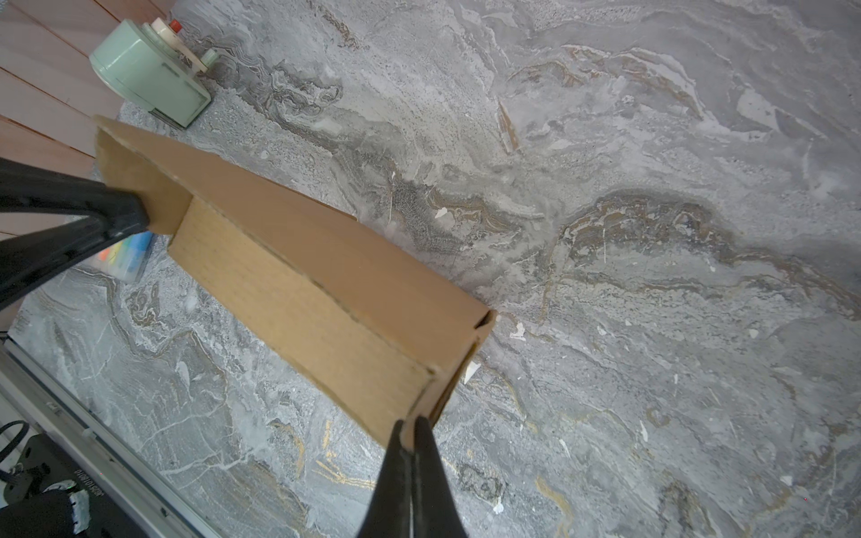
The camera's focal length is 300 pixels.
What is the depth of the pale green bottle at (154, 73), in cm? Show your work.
Actual size ≈ 8.2 cm
Edges: (132, 102), (180, 40)
Size in the image = √((180 - 132)² + (102 - 40)²) = 78 px
Depth = focal length × actual size / size in the image = 300 × 8.2 / 78 = 31.5 cm
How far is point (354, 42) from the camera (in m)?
0.340
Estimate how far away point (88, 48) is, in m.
0.430
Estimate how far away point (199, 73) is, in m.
0.393
